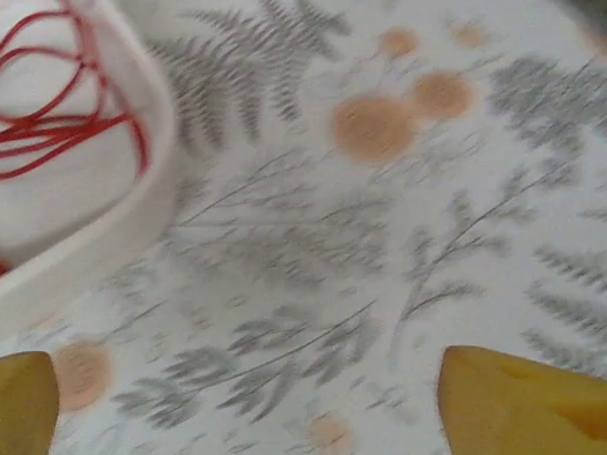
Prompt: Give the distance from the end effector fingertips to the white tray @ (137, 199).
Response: Estimated at 10.5 cm.

